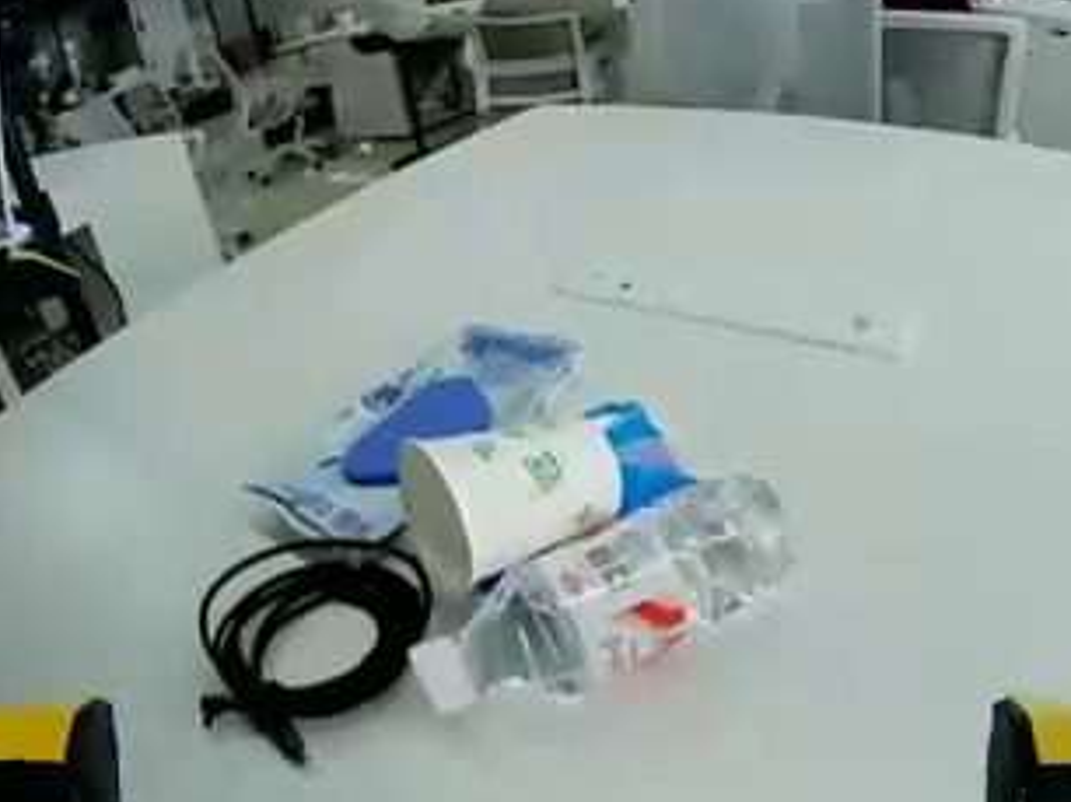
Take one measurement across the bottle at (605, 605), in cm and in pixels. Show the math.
True span ≈ 6.0 cm
Opposite edges: (574, 539), (632, 663)
Apparent span = sqrt((632 - 574)^2 + (663 - 539)^2) = 137 px
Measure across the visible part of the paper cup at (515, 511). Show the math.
True span ≈ 5.5 cm
Opposite edges: (505, 433), (521, 558)
Apparent span = sqrt((521 - 505)^2 + (558 - 433)^2) = 126 px
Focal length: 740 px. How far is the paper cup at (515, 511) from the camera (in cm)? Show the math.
Depth = focal length * true span / apparent span = 740 * 5.5 / 126 = 32.3 cm
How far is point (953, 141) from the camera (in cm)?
88.7
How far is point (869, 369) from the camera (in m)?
0.48
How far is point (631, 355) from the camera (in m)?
0.54
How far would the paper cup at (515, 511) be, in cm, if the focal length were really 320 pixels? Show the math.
Depth = focal length * true span / apparent span = 320 * 5.5 / 126 = 14.0 cm
